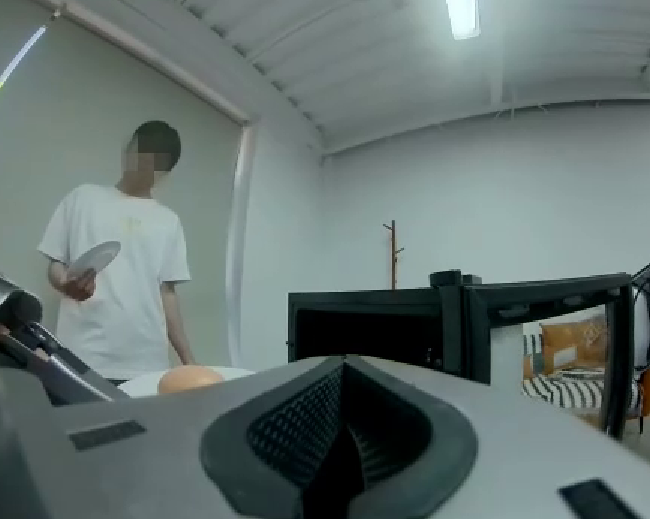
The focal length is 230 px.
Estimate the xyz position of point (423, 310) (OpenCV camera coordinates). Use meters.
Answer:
(0.109, 0.059, 0.239)

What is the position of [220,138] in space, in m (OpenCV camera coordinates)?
(-0.838, -0.941, 1.581)

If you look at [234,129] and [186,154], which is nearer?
[186,154]

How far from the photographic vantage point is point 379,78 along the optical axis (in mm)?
1679

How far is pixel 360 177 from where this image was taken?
2.40 m

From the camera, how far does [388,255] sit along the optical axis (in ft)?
6.89

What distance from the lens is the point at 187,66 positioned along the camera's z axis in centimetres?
113.4

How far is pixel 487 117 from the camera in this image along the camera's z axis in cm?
172.3

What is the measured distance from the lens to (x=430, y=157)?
200.6 cm

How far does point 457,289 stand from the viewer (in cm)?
16.6

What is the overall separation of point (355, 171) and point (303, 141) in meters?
0.68

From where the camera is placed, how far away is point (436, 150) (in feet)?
6.50

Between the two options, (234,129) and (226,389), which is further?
(234,129)

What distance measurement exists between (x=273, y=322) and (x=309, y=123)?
2150 mm

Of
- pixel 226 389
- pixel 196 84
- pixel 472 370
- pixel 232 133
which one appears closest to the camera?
pixel 226 389

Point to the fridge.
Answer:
(376, 323)

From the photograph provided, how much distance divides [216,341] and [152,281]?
965 millimetres

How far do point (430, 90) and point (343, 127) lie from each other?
1049 millimetres
